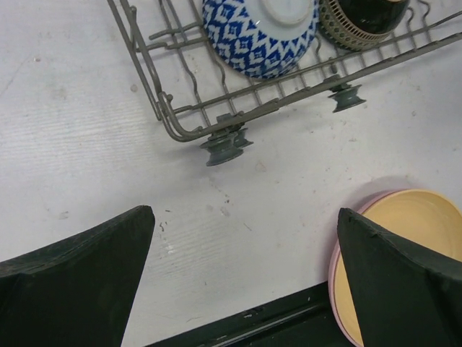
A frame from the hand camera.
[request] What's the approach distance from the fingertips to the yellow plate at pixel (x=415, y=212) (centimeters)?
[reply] 12.9
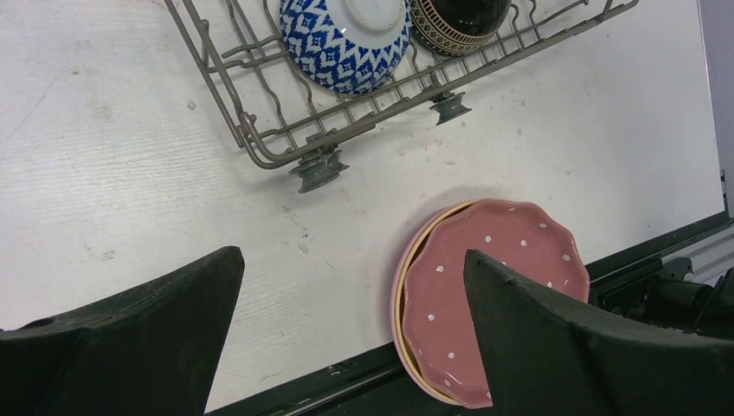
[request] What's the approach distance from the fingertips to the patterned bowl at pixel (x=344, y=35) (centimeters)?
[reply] 19.8
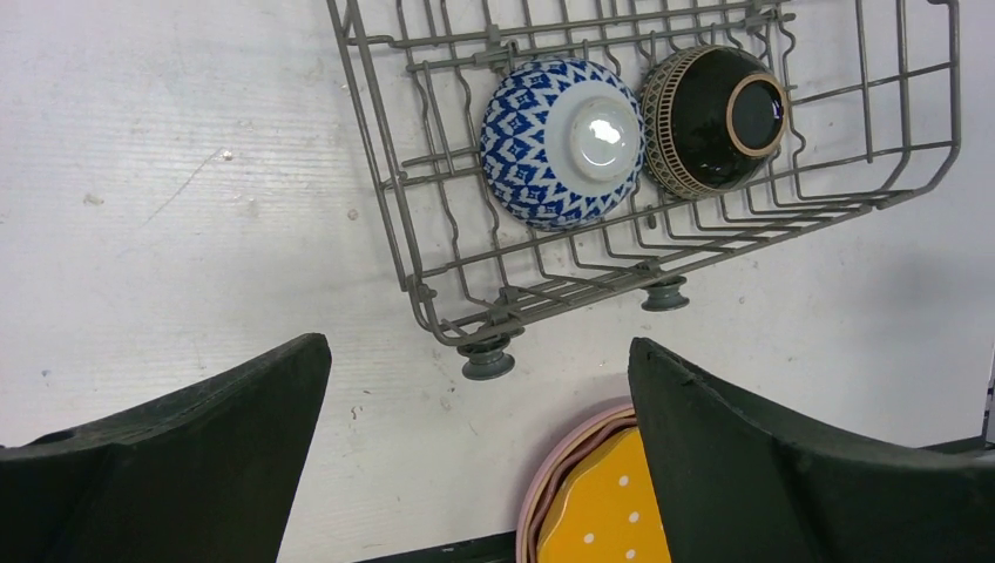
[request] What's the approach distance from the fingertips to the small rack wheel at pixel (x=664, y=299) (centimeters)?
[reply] 11.4
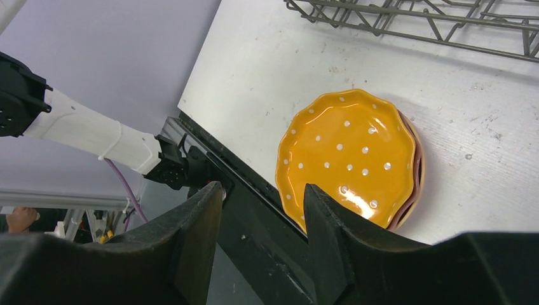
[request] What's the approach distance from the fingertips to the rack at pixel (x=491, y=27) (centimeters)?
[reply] 23.0
